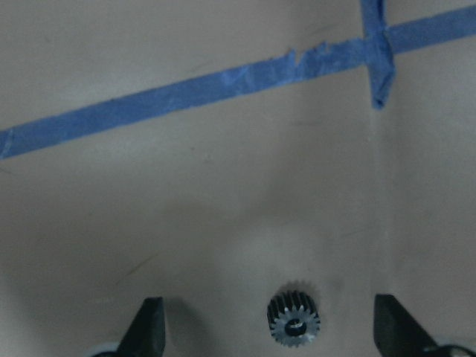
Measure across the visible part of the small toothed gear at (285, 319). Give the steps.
True size: about 2.1 cm
Endpoints: (269, 325), (316, 311)
Apparent size = sqrt((316 - 269)^2 + (325 - 311)^2) = 49 px
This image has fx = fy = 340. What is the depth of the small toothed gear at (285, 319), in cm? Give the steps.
Distance = focal length * true size / apparent size = 340 * 2.1 / 49 = 14.6 cm
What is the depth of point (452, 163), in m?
0.139
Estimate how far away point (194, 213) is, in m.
0.139
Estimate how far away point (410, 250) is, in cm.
15.1
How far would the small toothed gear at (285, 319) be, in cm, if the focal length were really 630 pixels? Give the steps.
Distance = focal length * true size / apparent size = 630 * 2.1 / 49 = 27.0 cm
